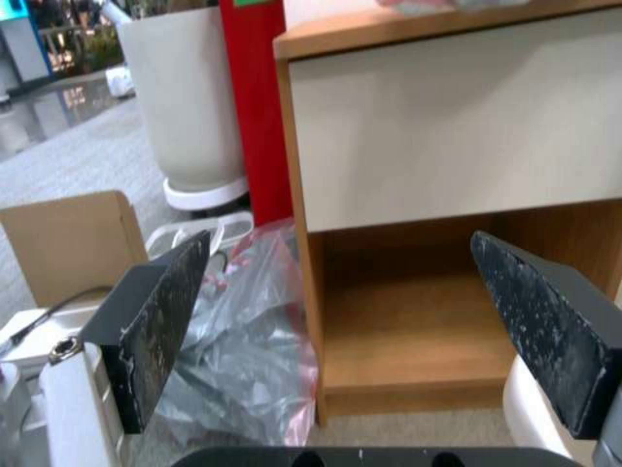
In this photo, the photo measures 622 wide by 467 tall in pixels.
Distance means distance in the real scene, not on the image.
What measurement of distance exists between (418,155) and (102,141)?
225.0 centimetres

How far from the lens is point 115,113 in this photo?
8.716ft

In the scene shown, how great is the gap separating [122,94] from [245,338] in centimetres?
352.6

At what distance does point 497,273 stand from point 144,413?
11.3cm

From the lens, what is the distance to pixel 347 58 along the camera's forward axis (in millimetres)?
304

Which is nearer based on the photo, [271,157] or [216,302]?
[216,302]

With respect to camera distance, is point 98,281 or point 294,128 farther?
point 98,281

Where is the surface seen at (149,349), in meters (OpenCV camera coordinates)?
(-0.043, 0.023, 0.083)

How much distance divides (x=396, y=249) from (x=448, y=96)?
16.11 inches

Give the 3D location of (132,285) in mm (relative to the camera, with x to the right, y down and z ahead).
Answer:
(-50, 11, 88)

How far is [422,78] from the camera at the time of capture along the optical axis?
30.9cm

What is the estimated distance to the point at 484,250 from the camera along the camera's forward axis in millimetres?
116

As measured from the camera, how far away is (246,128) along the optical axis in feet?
2.65

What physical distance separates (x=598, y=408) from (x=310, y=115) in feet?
0.96

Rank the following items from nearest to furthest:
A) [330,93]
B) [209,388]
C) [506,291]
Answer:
[506,291] → [330,93] → [209,388]

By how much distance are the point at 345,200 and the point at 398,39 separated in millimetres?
134

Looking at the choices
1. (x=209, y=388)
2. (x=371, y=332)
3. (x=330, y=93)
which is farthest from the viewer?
(x=371, y=332)

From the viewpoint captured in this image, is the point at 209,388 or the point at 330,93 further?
the point at 209,388

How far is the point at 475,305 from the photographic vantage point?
0.55 metres

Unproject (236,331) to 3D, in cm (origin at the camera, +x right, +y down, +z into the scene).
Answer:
(-10.3, 10.1, 43.5)

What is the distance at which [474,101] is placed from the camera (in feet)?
1.03

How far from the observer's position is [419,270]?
0.63 m

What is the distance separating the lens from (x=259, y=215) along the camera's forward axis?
2.965 feet
